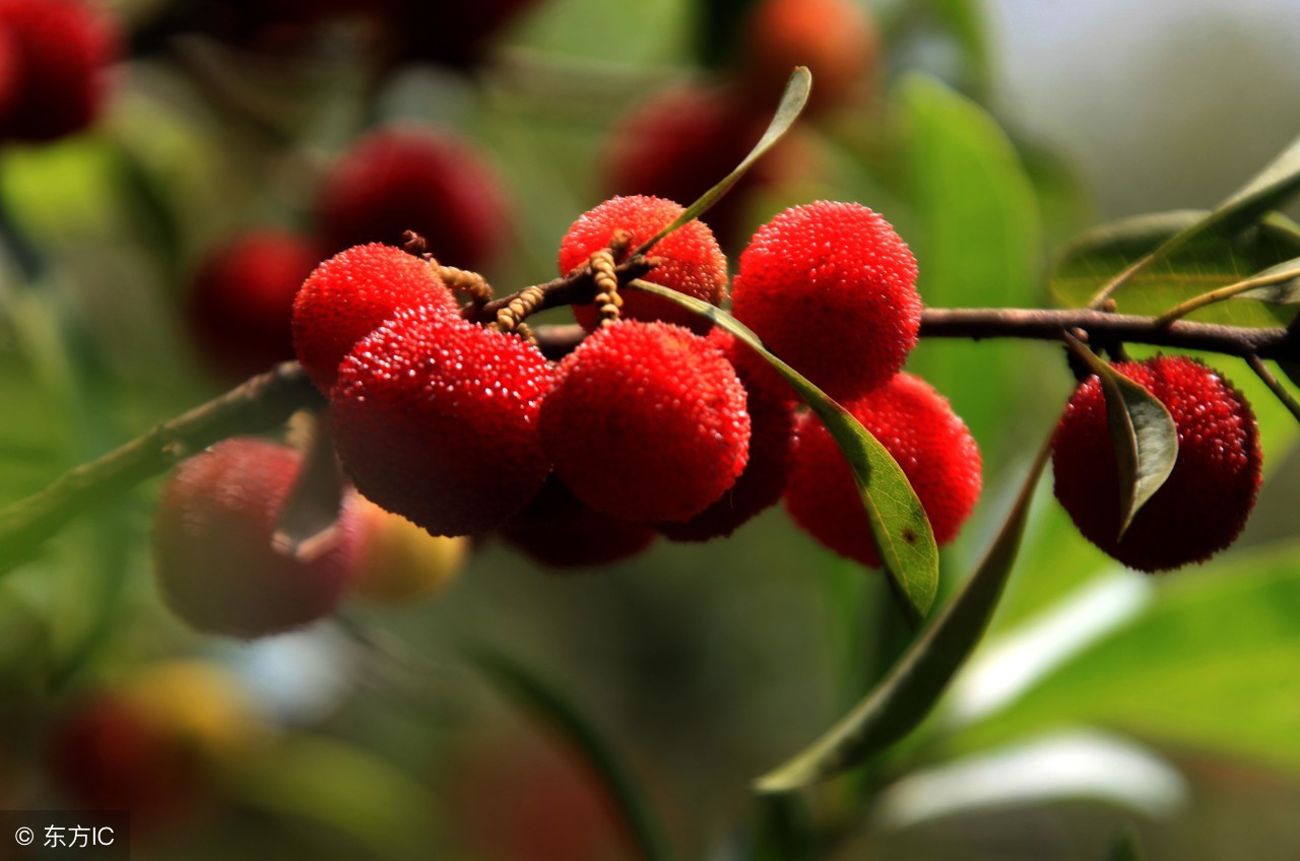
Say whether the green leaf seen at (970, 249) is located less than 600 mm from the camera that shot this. yes
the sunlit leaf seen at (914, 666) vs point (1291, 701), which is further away point (1291, 701)
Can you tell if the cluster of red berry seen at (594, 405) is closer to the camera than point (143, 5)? yes
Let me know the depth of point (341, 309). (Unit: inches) 7.2 in
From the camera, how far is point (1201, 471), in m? 0.185 m
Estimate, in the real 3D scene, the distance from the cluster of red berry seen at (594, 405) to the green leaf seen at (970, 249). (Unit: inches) 5.5 in
